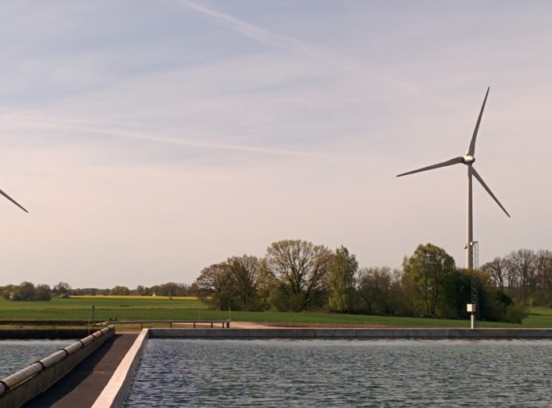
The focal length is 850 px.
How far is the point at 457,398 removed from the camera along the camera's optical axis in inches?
1132

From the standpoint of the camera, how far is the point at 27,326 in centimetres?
6807

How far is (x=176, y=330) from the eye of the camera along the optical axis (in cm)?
6513

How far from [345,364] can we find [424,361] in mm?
5760

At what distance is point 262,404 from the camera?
26.0 metres

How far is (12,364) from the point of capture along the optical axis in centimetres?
3831

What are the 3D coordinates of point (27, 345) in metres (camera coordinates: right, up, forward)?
(-16.65, -9.53, 54.78)

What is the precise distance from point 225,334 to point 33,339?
14726mm

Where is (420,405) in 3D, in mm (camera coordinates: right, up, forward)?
(4455, -6334, 26659)

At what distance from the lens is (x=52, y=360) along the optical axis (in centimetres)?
2644

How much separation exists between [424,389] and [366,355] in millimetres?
19216

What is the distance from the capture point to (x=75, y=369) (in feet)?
98.4

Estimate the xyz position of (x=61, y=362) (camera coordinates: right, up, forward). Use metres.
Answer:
(-7.32, -5.44, 27.99)

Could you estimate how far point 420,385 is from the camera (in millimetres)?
33284

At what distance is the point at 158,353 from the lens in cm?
4866
